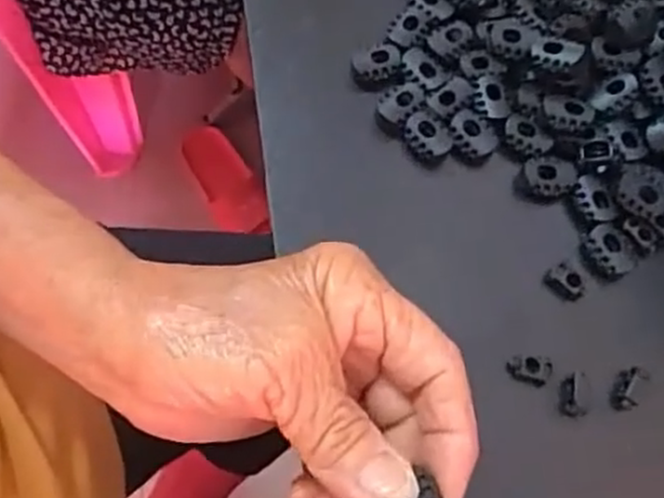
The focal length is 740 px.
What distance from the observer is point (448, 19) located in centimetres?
33.2

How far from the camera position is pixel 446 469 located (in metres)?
0.225

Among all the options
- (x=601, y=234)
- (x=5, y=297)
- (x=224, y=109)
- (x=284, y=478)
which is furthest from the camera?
(x=224, y=109)

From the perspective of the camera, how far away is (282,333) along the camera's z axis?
0.715 ft

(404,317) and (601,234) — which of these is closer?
(404,317)

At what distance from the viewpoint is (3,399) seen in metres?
0.306

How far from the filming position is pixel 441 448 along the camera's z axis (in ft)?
0.745

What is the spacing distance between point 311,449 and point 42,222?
4.68 inches

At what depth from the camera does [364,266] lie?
23.4 cm

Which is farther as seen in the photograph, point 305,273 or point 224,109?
point 224,109

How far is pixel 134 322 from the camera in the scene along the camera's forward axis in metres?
0.223

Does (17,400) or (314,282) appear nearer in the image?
(314,282)

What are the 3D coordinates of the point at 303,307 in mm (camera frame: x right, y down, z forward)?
(-9, 17, 223)

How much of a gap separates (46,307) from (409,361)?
11.8 cm

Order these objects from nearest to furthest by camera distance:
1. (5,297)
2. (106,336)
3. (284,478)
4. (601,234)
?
1. (106,336)
2. (5,297)
3. (601,234)
4. (284,478)

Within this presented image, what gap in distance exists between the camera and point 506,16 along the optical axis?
335 mm

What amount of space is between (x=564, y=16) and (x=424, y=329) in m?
0.176

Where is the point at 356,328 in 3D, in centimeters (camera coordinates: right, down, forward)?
(0.7, 2.4, 22.9)

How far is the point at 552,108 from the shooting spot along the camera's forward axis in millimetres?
313

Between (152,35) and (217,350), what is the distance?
61.4 centimetres

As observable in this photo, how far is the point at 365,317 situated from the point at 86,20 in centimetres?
64.0

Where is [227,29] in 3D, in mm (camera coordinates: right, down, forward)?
(-108, -226, 749)

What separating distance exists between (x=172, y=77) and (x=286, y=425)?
973 mm
